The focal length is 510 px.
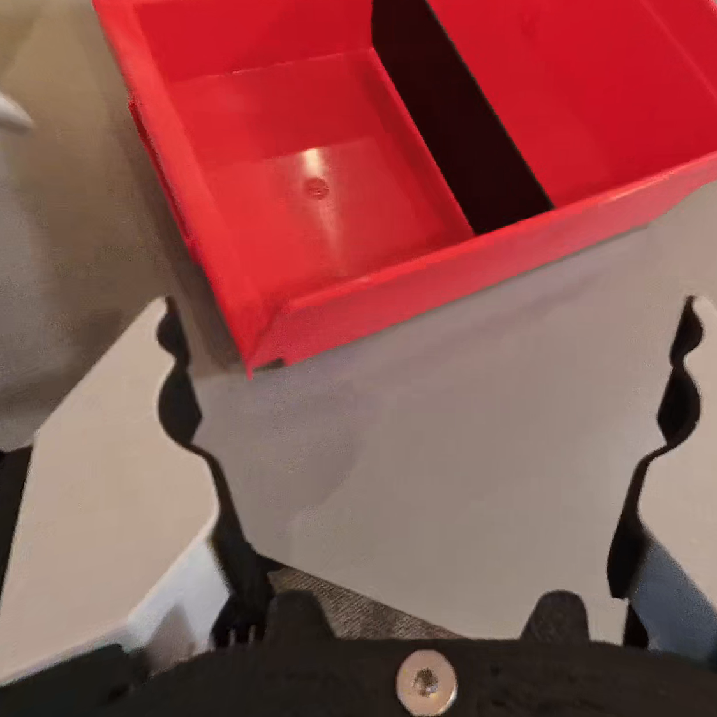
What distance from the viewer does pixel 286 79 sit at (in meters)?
0.319

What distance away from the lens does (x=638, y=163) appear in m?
0.309

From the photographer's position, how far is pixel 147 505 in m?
0.079

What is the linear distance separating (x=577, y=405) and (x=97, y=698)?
10.38 inches

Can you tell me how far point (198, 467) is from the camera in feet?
0.275

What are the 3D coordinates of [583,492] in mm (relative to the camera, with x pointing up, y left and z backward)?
(-69, -122, -261)

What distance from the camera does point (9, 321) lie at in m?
0.264

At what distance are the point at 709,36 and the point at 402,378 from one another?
0.837ft

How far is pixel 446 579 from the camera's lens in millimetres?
244

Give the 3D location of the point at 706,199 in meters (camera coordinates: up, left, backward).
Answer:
(0.116, -0.255, -0.331)

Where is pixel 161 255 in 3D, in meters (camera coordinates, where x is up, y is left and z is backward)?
(0.055, 0.097, -0.281)

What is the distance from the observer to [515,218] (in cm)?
25.1

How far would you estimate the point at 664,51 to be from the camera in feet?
0.893

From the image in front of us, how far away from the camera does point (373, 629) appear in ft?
2.952
